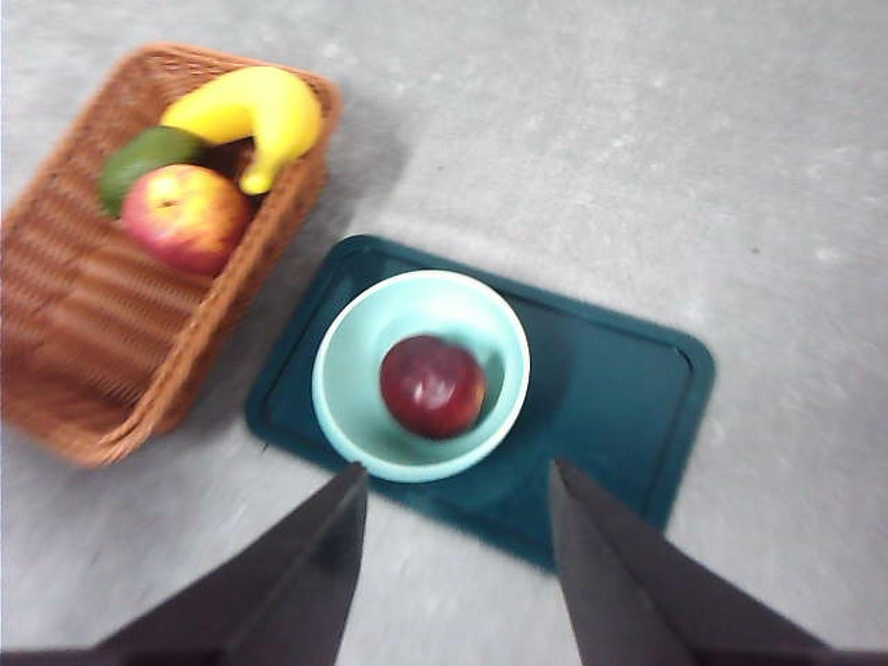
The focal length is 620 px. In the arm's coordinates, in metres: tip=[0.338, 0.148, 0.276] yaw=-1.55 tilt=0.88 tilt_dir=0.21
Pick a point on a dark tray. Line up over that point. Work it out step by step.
Dark tray: at (620, 385)
Where the gripper would land: (553, 600)
Gap right in the image ≈ 0.049 m
Gap up in the image ≈ 0.119 m
Image right, in the arm's axes = (cos(yaw), sin(yaw)) = (cos(-1.55), sin(-1.55)) = (0.021, -1.000)
Image up, in the arm's axes = (-sin(yaw), cos(yaw)) = (1.000, 0.021)
Move = gap right · image right + gap up · image up = 0.049 · (0.021, -1.000) + 0.119 · (1.000, 0.021) = (0.120, -0.047) m
Target = tip + move = (0.338, 0.148) + (0.120, -0.047) = (0.458, 0.101) m
Length of the move = √(0.120² + (-0.047)²) = 0.129 m
Lined up already (within 0.02 m)? 0.129 ≥ 0.02, so no
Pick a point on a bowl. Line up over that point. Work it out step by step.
Bowl: at (446, 304)
Where the gripper would land: (553, 600)
Gap right in the image ≈ -0.050 m
Gap up in the image ≈ 0.160 m
Image right, in the arm's axes = (cos(yaw), sin(yaw)) = (cos(-1.55), sin(-1.55)) = (0.021, -1.000)
Image up, in the arm's axes = (-sin(yaw), cos(yaw)) = (1.000, 0.021)
Move = gap right · image right + gap up · image up = -0.050 · (0.021, -1.000) + 0.160 · (1.000, 0.021) = (0.159, 0.053) m
Target = tip + move = (0.338, 0.148) + (0.159, 0.053) = (0.497, 0.201) m
Length of the move = √(0.159² + 0.053²) = 0.168 m
Lined up already (within 0.02 m)? 0.168 ≥ 0.02, so no
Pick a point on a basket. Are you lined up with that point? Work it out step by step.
Basket: at (113, 333)
Where the gripper would land: (553, 600)
Gap right in the image ≈ -0.295 m
Gap up in the image ≈ 0.174 m
Image right, in the arm's axes = (cos(yaw), sin(yaw)) = (cos(-1.55), sin(-1.55)) = (0.021, -1.000)
Image up, in the arm's axes = (-sin(yaw), cos(yaw)) = (1.000, 0.021)
Move = gap right · image right + gap up · image up = -0.295 · (0.021, -1.000) + 0.174 · (1.000, 0.021) = (0.168, 0.299) m
Target = tip + move = (0.338, 0.148) + (0.168, 0.299) = (0.506, 0.447) m
Length of the move = √(0.168² + 0.299²) = 0.343 m
Lined up (within 0.02 m)? 0.343 ≥ 0.02, so no
